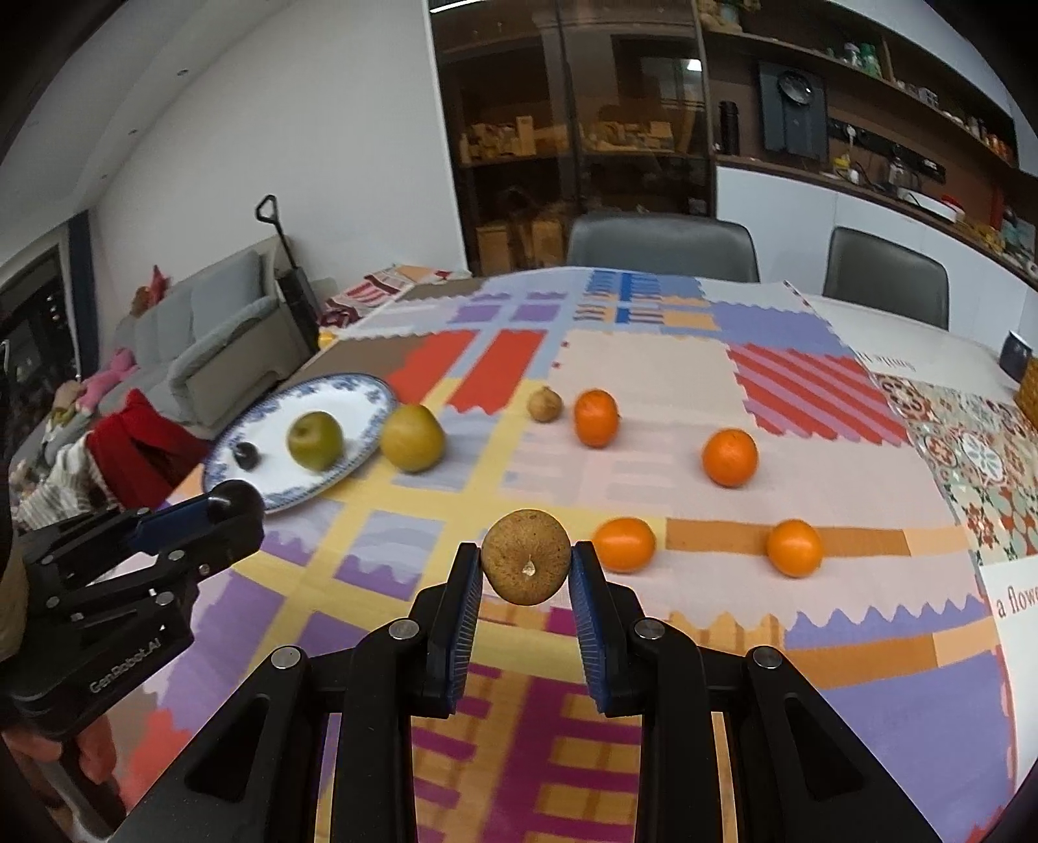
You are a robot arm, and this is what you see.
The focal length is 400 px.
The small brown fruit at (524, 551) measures 2.5 cm across.
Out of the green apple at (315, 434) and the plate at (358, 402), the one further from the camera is the plate.
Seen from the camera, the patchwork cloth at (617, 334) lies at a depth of 44.3 cm.
